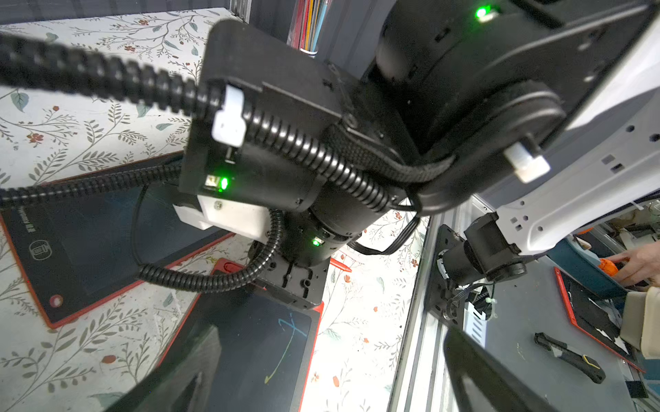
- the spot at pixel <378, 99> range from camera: 0.114 m
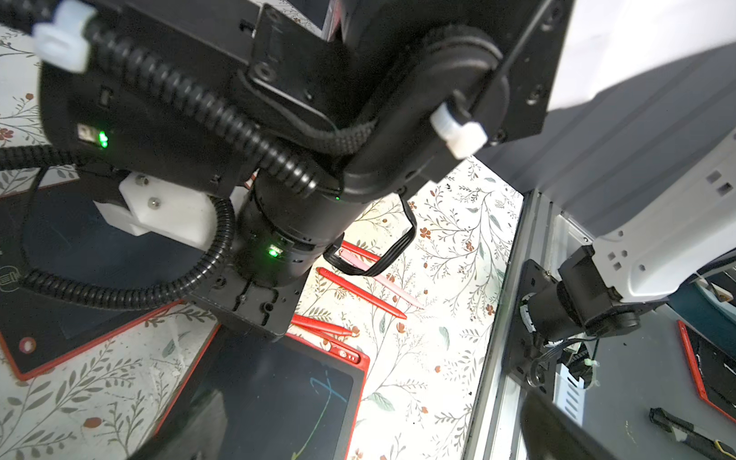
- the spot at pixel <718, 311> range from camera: 0.567 m
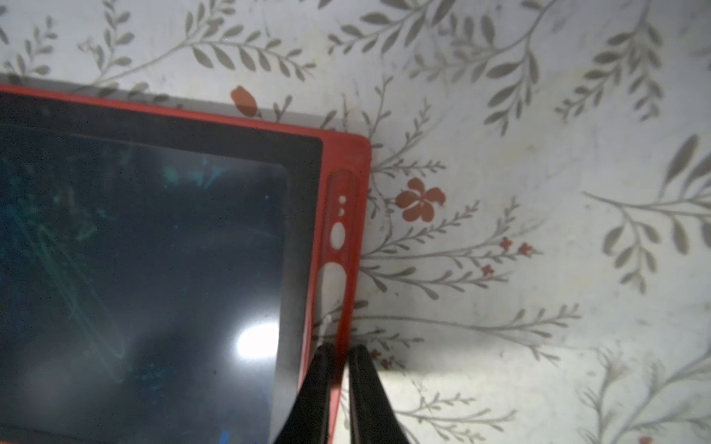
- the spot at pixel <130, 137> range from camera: 0.081 m
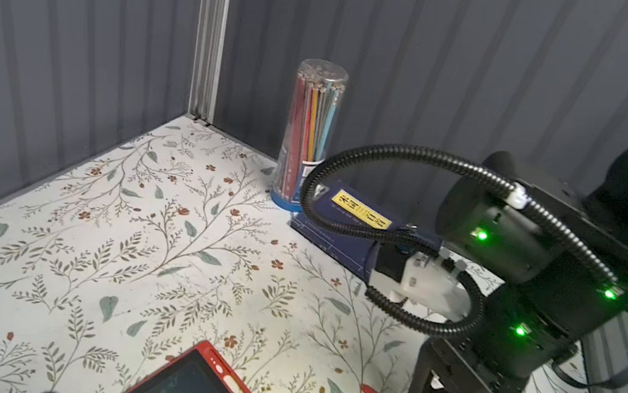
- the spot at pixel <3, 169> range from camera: 0.481 m
